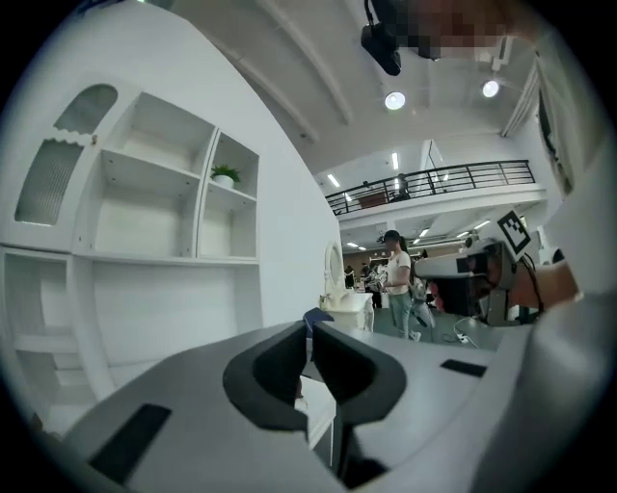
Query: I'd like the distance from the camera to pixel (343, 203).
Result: 15.5 ft
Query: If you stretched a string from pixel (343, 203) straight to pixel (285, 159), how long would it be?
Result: 12.2 ft
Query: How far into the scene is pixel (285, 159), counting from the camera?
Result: 4.5 ft
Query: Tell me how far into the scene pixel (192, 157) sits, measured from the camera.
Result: 2.0 ft
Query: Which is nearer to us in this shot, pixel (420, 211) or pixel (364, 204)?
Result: pixel (420, 211)
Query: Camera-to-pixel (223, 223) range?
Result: 2.5 ft
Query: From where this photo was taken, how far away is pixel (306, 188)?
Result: 5.5 ft
